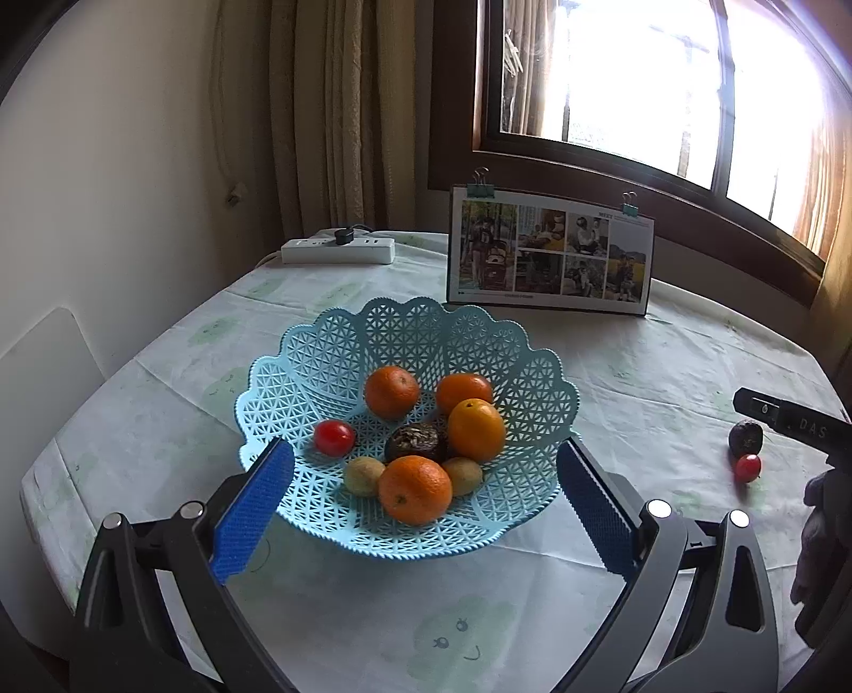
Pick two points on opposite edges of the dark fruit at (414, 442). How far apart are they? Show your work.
True size ≈ 3.8 cm
Edge pixels: (385, 443), (446, 442)
Size in the image = √((446 − 385)² + (443 − 442)²) = 61 px
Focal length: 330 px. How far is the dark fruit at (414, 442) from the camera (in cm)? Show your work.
Depth = focal length × true size / size in the image = 330 × 3.8 / 61 = 20.6 cm
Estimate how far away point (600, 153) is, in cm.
66.7
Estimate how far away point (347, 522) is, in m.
0.154
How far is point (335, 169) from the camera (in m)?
0.677
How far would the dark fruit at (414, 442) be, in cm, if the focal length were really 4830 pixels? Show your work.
Depth = focal length × true size / size in the image = 4830 × 3.8 / 61 = 300.9 cm
